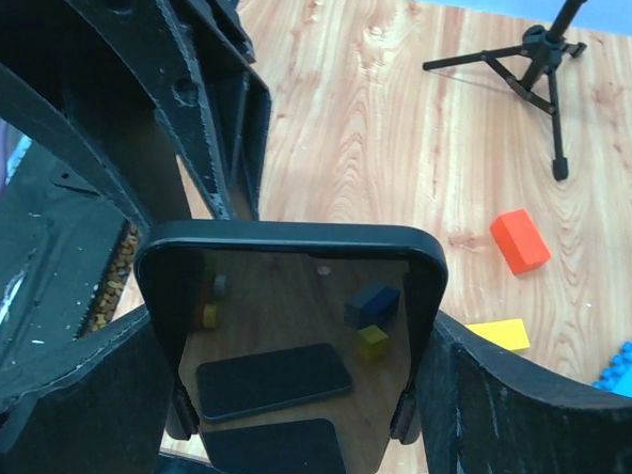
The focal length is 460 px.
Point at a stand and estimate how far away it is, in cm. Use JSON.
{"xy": [542, 46], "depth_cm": 42.9}
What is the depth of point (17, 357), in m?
0.36
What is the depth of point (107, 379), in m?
0.10
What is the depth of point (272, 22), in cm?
52.9
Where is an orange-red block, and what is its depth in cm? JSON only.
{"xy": [523, 249], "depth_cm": 39.0}
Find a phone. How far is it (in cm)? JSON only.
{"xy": [290, 304], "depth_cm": 11.1}
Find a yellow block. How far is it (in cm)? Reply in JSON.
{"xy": [511, 329], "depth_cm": 37.1}
